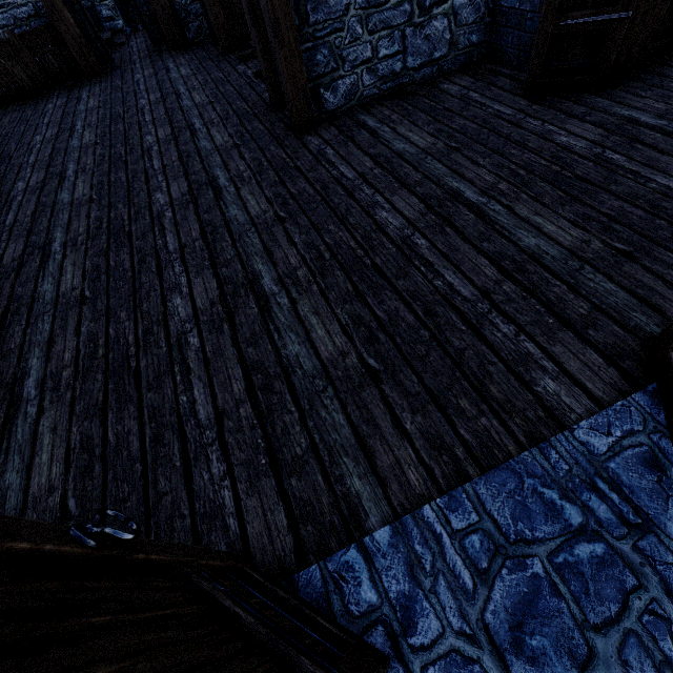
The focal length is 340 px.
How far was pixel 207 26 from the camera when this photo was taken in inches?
311

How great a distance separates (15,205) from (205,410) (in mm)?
4876

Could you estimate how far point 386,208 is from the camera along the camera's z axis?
3.17 metres

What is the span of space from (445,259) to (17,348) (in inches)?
145

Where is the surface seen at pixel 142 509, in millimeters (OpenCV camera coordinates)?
(-1104, 984, 1915)

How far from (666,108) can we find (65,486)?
19.7 ft

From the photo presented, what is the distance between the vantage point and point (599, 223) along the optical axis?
102 inches

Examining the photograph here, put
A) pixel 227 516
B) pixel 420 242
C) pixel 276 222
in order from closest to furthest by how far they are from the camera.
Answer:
pixel 227 516 → pixel 420 242 → pixel 276 222

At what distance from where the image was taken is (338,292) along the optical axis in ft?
8.66

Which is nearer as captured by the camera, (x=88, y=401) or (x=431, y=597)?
(x=431, y=597)

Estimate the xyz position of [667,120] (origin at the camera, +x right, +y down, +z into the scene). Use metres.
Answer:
(3.17, -2.07, 3.22)

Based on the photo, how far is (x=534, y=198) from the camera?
2.92m

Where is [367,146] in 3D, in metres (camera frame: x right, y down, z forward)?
(0.36, -2.21, 3.92)

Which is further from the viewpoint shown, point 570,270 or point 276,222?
point 276,222

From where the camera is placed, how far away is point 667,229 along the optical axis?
245 centimetres

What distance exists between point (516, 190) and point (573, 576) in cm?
286

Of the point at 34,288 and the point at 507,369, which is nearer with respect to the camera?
the point at 507,369

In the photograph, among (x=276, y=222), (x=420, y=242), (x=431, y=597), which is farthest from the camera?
(x=276, y=222)

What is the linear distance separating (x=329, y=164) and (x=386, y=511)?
140 inches

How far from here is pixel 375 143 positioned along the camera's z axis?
393cm

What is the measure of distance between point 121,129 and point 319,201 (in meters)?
4.66

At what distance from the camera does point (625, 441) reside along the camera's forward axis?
169 cm

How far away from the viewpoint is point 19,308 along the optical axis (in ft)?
10.6
